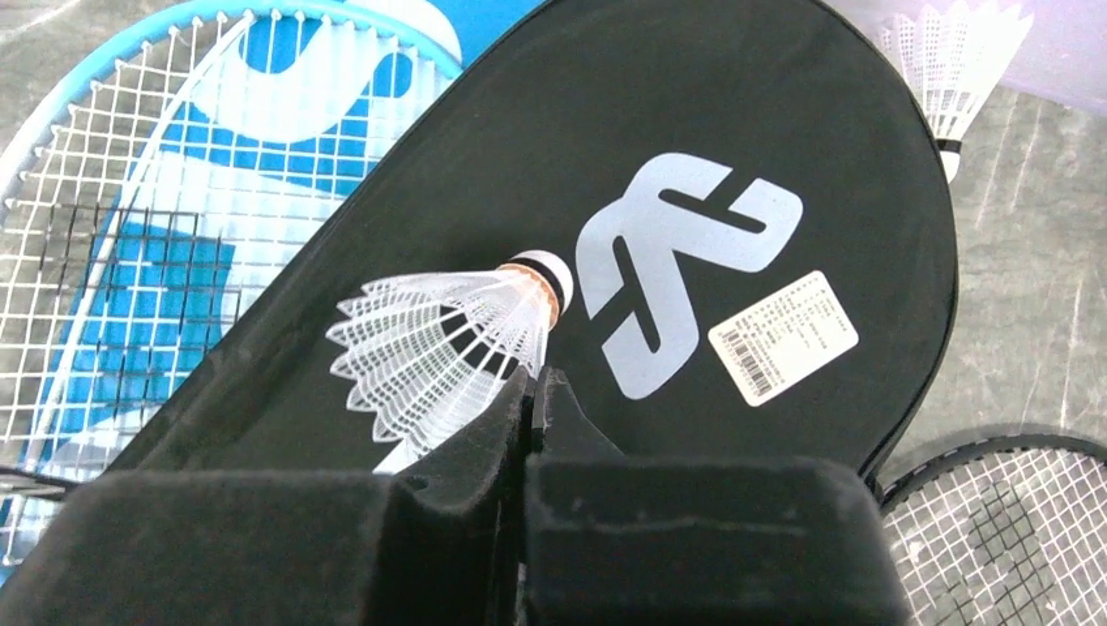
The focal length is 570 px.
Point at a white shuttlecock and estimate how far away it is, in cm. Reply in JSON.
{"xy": [445, 339], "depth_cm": 18.9}
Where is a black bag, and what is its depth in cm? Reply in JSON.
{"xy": [731, 145], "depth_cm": 23.7}
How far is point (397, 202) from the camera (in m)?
0.203
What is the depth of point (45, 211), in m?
0.188
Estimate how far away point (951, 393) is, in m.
0.275
